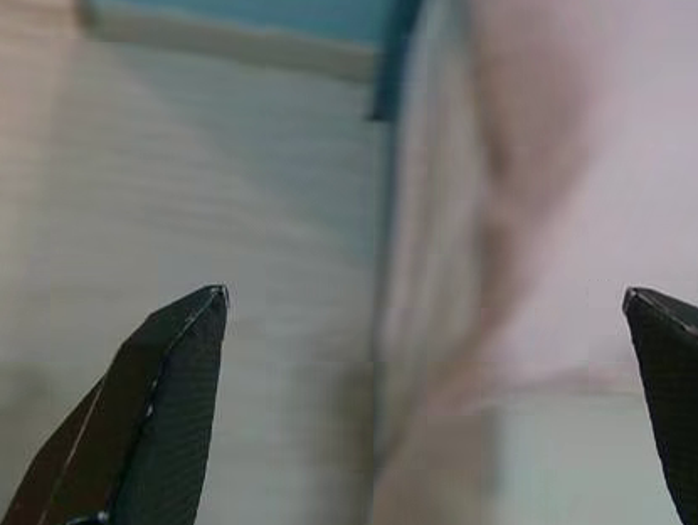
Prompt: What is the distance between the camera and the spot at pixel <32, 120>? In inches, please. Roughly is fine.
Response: Close to 37 in.

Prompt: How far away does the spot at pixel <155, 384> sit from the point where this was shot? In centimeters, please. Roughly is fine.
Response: The camera is 8 cm from the spot at pixel <155, 384>.

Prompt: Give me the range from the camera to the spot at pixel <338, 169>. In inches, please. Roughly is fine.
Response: Estimated at 38 in.

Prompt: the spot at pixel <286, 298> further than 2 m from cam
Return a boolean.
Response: false

